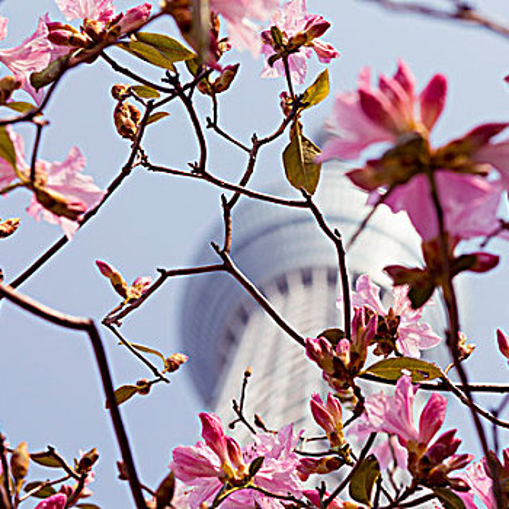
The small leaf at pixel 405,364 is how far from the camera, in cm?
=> About 54.5 cm.
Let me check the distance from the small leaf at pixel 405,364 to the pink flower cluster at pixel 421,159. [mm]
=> Looks like 212 mm.
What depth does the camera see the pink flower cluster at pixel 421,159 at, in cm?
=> It's 34.8 cm away.
